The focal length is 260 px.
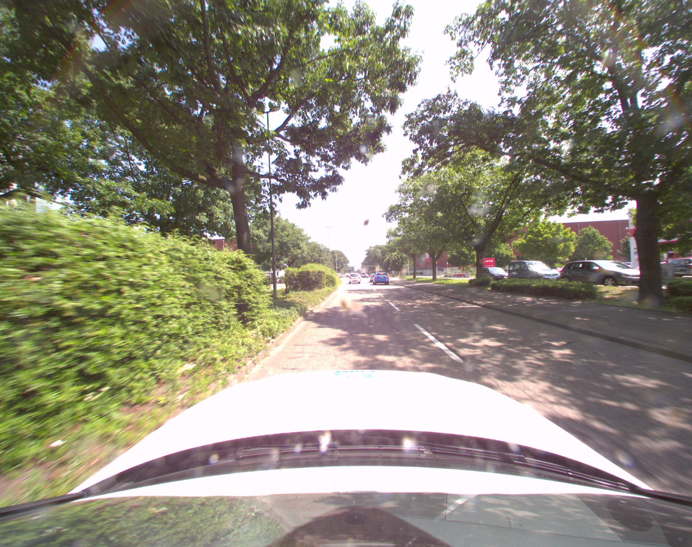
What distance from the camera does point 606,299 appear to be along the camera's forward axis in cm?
1016

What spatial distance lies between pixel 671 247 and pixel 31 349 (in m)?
29.1

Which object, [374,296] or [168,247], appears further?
[374,296]

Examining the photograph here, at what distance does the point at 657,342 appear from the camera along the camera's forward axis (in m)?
4.73

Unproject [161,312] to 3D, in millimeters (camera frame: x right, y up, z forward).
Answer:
(-2277, -482, 3112)

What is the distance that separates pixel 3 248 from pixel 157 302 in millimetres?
1223

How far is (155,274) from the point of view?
2984mm

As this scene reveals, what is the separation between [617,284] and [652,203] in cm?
571

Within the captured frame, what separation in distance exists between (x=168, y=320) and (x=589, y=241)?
74.6 meters

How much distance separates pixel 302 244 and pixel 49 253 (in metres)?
59.7

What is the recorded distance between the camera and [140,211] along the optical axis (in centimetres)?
1479

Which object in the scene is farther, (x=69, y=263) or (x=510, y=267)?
(x=510, y=267)

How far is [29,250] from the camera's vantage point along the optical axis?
2.25 meters

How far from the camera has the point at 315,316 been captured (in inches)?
356

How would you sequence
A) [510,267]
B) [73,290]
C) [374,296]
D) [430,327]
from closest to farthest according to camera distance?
[73,290] < [430,327] < [374,296] < [510,267]

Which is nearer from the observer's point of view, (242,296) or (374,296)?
(242,296)

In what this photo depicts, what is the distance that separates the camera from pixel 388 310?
10.2m

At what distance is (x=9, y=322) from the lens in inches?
78.9

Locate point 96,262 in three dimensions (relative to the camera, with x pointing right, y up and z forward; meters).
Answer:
(-2.49, 0.09, 2.54)

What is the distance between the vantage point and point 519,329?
6553 mm

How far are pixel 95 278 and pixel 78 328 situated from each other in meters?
0.50

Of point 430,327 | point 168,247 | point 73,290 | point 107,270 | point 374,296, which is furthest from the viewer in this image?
point 374,296

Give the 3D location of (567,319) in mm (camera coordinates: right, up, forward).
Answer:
(5737, -1247, 6844)
